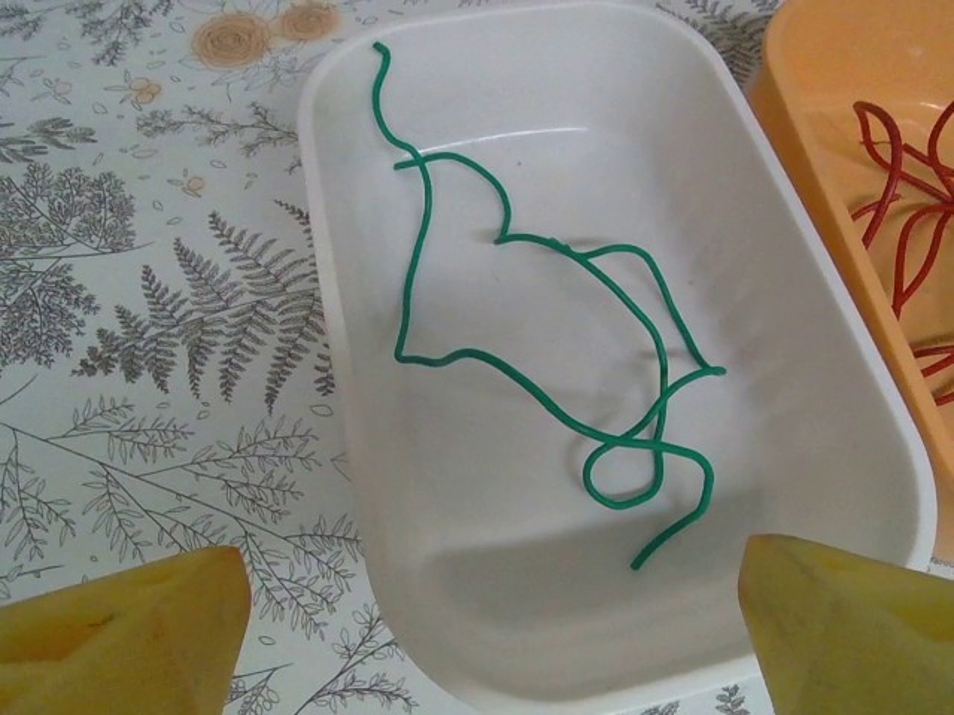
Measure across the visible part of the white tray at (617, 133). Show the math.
Actual span ≈ 16.1 cm
Edge pixels: (340, 394), (853, 309)
Span in the image = √((853 - 340)² + (394 - 309)²) = 520 px
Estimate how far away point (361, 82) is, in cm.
22.7
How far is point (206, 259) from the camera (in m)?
0.25
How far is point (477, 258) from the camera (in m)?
0.26
